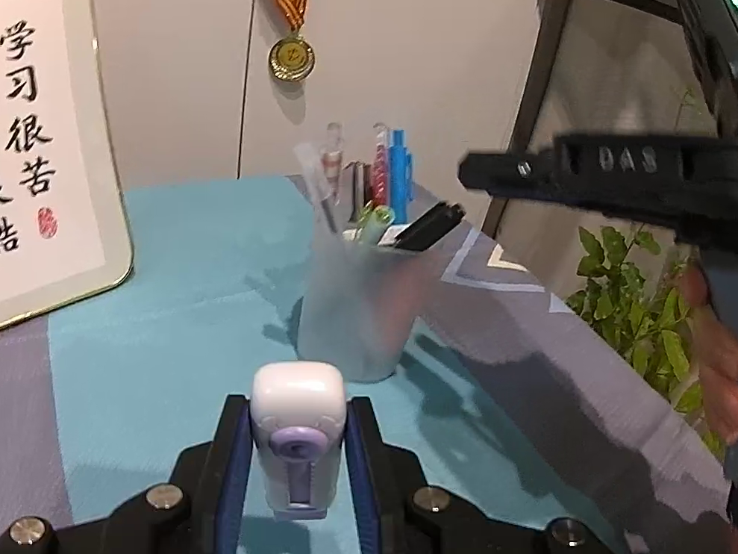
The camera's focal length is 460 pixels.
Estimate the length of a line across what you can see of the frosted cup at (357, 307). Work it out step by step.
Real size ≈ 6.3 cm
Edges: (305, 291), (413, 324)
Size in pixels = sqrt((413 - 305)^2 + (324 - 291)^2) = 113 px
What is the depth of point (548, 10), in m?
0.648
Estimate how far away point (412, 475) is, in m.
0.086
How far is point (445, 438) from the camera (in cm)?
24.5
